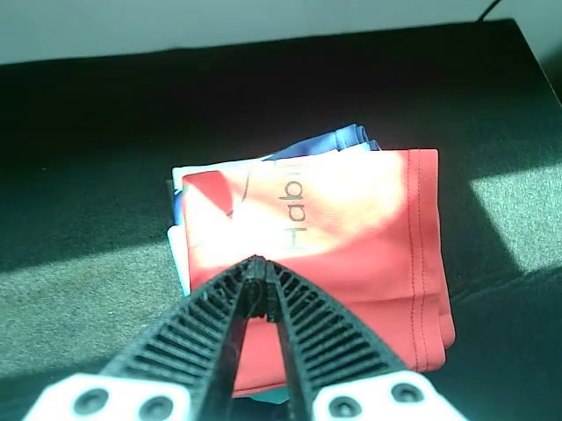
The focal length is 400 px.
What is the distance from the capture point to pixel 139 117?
1.239ft

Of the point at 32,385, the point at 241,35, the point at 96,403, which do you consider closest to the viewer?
the point at 96,403

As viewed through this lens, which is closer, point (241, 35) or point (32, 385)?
point (32, 385)

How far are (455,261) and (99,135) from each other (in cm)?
33.3

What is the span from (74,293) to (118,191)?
9.1 cm

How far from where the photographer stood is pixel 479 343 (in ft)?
1.018

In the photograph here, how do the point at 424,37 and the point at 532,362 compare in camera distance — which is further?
the point at 424,37

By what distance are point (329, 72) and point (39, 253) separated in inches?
12.43

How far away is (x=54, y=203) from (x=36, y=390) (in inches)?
5.81

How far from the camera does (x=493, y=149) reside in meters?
0.372

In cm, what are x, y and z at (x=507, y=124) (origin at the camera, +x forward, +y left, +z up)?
(38.0, -21.7, 7.5)

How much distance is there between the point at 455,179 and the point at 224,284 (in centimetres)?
30.9

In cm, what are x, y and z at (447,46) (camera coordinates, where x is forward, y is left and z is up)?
(41.0, -17.4, 16.1)

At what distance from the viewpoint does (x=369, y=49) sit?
1.374ft

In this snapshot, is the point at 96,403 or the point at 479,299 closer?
the point at 96,403

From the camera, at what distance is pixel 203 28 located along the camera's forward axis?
39.0 cm

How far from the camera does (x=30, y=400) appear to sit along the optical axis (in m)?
0.293

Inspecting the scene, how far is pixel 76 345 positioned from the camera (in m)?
0.309

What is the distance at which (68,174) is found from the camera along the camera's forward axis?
0.352 metres

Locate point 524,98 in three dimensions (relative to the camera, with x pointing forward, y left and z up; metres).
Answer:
(0.390, -0.241, 0.102)

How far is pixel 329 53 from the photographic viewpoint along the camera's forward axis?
420 millimetres

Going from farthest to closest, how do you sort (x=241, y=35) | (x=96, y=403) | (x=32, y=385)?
(x=241, y=35), (x=32, y=385), (x=96, y=403)

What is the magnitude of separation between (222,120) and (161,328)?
311mm
